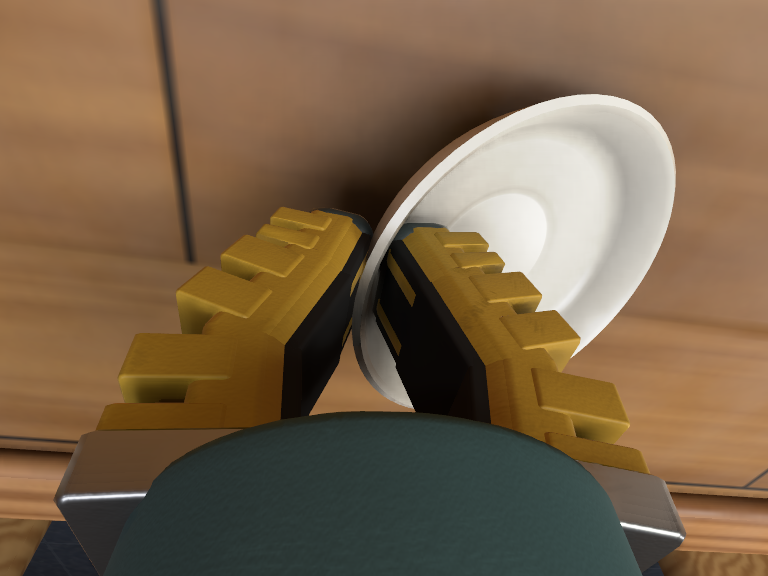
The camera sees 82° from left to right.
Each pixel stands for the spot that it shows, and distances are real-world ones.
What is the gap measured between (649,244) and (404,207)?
3.85 inches

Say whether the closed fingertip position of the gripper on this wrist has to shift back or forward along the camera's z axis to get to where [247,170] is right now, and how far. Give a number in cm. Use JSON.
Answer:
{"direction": "forward", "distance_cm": 2.4}

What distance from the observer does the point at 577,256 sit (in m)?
0.160

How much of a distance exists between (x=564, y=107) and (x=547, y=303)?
8.7 centimetres

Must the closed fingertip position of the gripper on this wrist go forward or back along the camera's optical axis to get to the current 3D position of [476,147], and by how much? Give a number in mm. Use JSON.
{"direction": "back", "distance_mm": 22}

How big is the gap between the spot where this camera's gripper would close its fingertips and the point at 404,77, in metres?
0.060

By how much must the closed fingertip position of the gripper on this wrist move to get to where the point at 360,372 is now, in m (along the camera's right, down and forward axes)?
(-0.008, 0.040, 0.087)

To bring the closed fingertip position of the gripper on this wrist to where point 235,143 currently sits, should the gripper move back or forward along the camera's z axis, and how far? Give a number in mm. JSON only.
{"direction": "forward", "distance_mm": 18}

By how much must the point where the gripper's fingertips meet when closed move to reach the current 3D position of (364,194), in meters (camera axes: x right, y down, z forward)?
(-0.004, -0.031, 0.030)

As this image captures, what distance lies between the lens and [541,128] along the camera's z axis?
117 millimetres

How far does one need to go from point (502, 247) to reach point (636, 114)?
5.3cm

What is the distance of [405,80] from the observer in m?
0.126

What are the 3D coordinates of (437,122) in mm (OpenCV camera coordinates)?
(16, -50, 134)

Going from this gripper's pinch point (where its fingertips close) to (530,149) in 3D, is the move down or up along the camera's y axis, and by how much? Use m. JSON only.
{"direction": "up", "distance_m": 0.038}

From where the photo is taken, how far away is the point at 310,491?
0.040 meters

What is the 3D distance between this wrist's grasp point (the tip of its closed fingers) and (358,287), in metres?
0.011

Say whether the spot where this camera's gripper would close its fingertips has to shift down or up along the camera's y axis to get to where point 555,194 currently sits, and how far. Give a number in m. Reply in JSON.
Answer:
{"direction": "up", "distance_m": 0.029}

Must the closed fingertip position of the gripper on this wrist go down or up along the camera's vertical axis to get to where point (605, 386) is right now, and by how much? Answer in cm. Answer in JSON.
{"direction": "down", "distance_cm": 1.8}

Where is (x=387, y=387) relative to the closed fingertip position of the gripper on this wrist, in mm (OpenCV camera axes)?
(4, 31, 18)

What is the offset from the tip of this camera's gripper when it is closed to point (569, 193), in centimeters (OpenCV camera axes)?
(6.2, -3.0, 2.2)
